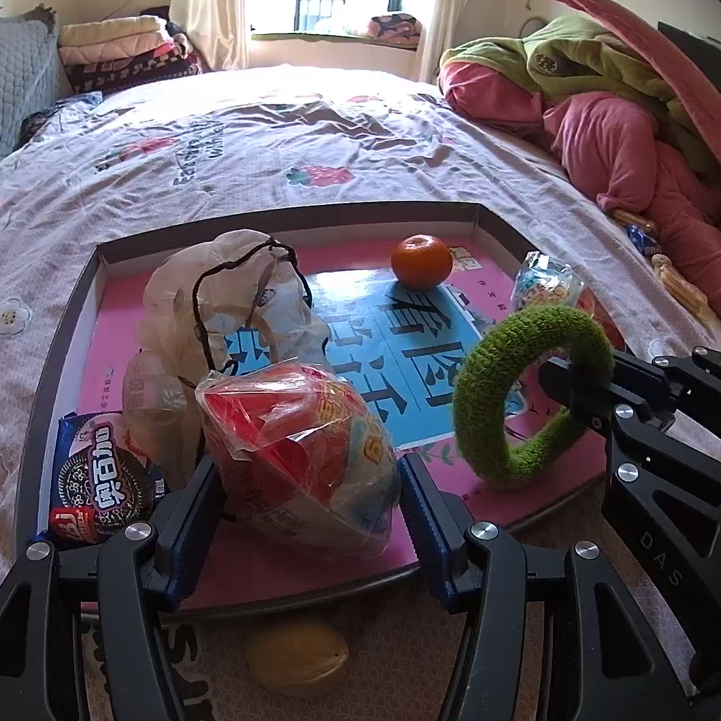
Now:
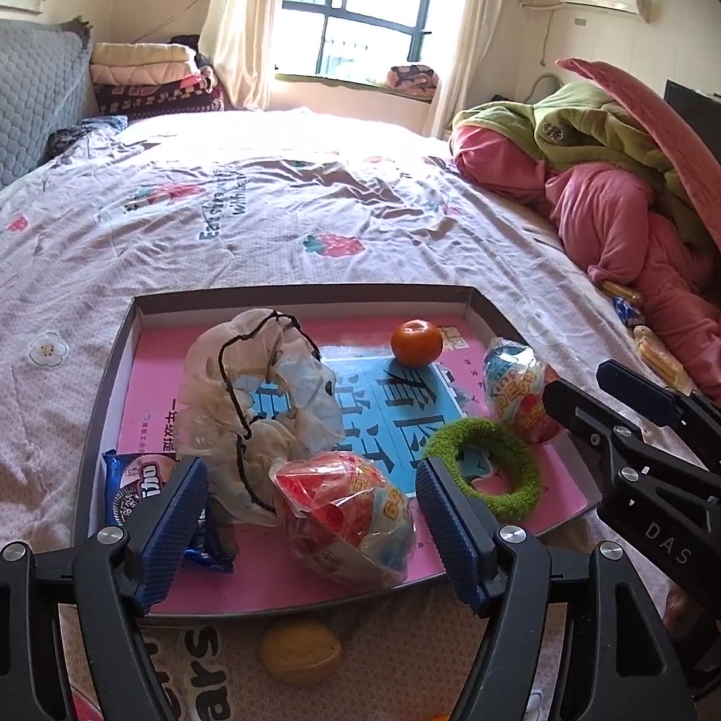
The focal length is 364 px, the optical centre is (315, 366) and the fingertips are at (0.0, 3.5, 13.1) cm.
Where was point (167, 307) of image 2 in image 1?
[133, 251]
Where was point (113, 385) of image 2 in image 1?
[70, 341]
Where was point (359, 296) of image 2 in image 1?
[351, 218]
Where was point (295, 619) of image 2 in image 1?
[288, 616]
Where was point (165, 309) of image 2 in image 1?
[132, 255]
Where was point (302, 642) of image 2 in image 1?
[298, 649]
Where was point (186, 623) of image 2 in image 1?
[164, 620]
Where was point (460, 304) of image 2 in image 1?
[466, 223]
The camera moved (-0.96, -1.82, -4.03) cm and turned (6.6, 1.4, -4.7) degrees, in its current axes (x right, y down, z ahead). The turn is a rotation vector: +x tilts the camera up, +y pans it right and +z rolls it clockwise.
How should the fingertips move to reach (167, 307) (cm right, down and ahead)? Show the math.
Match in image 1: (133, 251)
Lens distortion: too large to triangulate
Depth ≈ 26.7 cm
Right of the camera ≈ -11.7 cm
Down from the camera ≈ -4.7 cm
From the fingertips = (right, down, depth) − fingertips = (-11.7, -4.7, 26.7) − (0.0, 3.5, 13.1) = (-11.7, -8.2, 13.6) cm
Is that point where the fingertips would close? no
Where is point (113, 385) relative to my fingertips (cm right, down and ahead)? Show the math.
Match in image 1: (70, 341)
Lens distortion: too large to triangulate
Depth ≈ 20.5 cm
Right of the camera ≈ -12.8 cm
Down from the camera ≈ 1.2 cm
From the fingertips = (right, down, depth) − fingertips = (-12.8, 1.2, 20.5) − (0.0, 3.5, 13.1) = (-12.8, -2.3, 7.4) cm
Is that point where the fingertips would close? no
